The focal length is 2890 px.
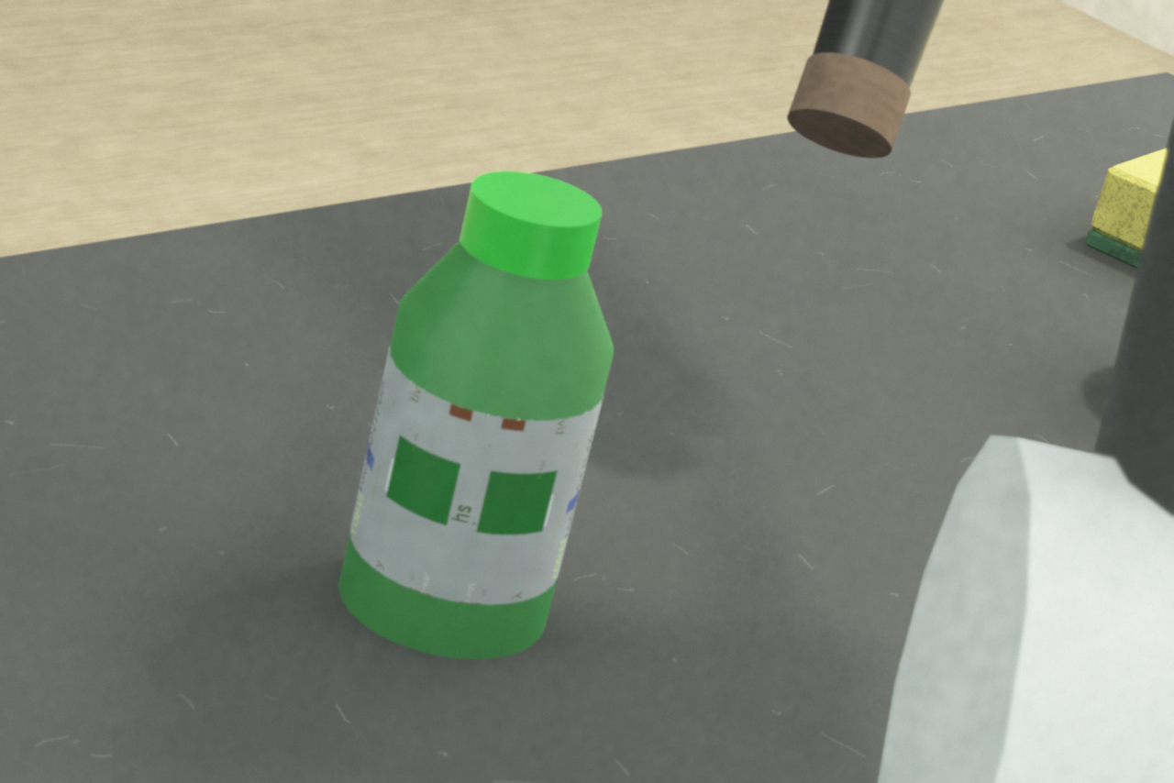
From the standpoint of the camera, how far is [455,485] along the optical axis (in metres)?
0.654

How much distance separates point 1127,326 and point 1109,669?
0.182 ft

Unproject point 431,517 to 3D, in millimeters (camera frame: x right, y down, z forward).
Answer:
(-35, 29, 658)

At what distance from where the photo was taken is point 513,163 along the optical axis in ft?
9.853

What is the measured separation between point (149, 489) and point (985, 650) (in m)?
0.367

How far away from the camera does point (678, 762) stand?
65.4 centimetres

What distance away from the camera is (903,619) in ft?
2.428

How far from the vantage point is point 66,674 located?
0.630 meters

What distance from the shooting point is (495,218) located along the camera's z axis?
0.640 metres

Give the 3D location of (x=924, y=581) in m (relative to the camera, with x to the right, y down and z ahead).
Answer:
(0.051, 0.029, 0.434)

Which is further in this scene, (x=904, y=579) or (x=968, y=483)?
(x=904, y=579)

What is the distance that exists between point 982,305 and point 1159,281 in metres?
0.564

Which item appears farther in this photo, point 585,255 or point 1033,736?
point 585,255

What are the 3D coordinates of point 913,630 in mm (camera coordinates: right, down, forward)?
(49, 36, 434)

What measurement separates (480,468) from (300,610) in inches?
2.37

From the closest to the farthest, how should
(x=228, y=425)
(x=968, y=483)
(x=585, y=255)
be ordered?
(x=968, y=483)
(x=585, y=255)
(x=228, y=425)

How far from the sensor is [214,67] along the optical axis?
306.1 cm

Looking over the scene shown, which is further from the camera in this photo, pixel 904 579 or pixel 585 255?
pixel 904 579

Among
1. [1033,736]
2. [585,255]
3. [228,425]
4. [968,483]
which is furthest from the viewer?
[228,425]

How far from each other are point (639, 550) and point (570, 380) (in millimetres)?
104

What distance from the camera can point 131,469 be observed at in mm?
720

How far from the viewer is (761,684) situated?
2.276ft

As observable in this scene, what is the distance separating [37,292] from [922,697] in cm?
43.7
